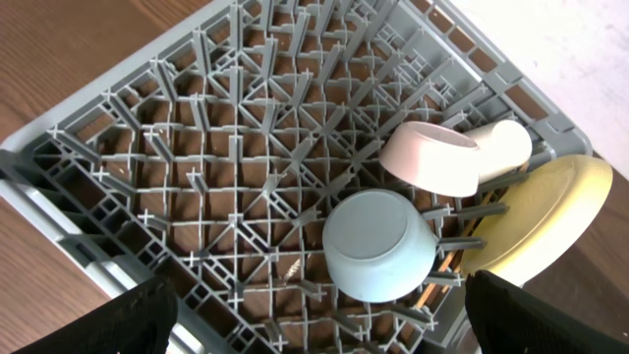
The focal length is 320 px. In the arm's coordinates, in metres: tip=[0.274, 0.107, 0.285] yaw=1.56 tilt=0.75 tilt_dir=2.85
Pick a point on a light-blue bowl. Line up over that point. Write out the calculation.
Light-blue bowl: at (378, 247)
Where the gripper would land: (251, 268)
Error right in the picture: about 0.109 m
Error up in the picture: about 0.022 m
Picture right, in the arm's axes = (cos(yaw), sin(yaw)) = (cos(1.56), sin(1.56)) = (0.011, 1.000)
Picture up, in the arm's axes = (-sin(yaw), cos(yaw)) = (-1.000, 0.011)
Move = error right * picture right + error up * picture up = 0.109 * (0.011, 1.000) + 0.022 * (-1.000, 0.011) = (-0.021, 0.109) m
Target = tip + move = (0.274, 0.107) + (-0.021, 0.109) = (0.253, 0.216) m
Distance to move = sqrt((-0.021)^2 + 0.109^2) = 0.111 m
Lined up before moving (within 0.02 m)? 0.111 >= 0.02, so no
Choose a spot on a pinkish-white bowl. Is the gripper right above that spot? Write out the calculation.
Pinkish-white bowl: at (432, 158)
Where the gripper would land: (251, 268)
Error right in the picture: about 0.172 m
Error up in the picture: about 0.114 m
Picture right, in the arm's axes = (cos(yaw), sin(yaw)) = (cos(1.56), sin(1.56)) = (0.011, 1.000)
Picture up, in the arm's axes = (-sin(yaw), cos(yaw)) = (-1.000, 0.011)
Move = error right * picture right + error up * picture up = 0.172 * (0.011, 1.000) + 0.114 * (-1.000, 0.011) = (-0.112, 0.173) m
Target = tip + move = (0.274, 0.107) + (-0.112, 0.173) = (0.162, 0.280) m
Distance to move = sqrt((-0.112)^2 + 0.173^2) = 0.206 m
Lined up (within 0.02 m)? 0.206 >= 0.02, so no
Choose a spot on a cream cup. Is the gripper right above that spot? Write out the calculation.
Cream cup: at (501, 147)
Where the gripper would land: (251, 268)
Error right in the picture: about 0.271 m
Error up in the picture: about 0.138 m
Picture right, in the arm's axes = (cos(yaw), sin(yaw)) = (cos(1.56), sin(1.56)) = (0.011, 1.000)
Picture up, in the arm's axes = (-sin(yaw), cos(yaw)) = (-1.000, 0.011)
Move = error right * picture right + error up * picture up = 0.271 * (0.011, 1.000) + 0.138 * (-1.000, 0.011) = (-0.135, 0.273) m
Target = tip + move = (0.274, 0.107) + (-0.135, 0.273) = (0.139, 0.380) m
Distance to move = sqrt((-0.135)^2 + 0.273^2) = 0.305 m
Lined up (within 0.02 m)? 0.305 >= 0.02, so no
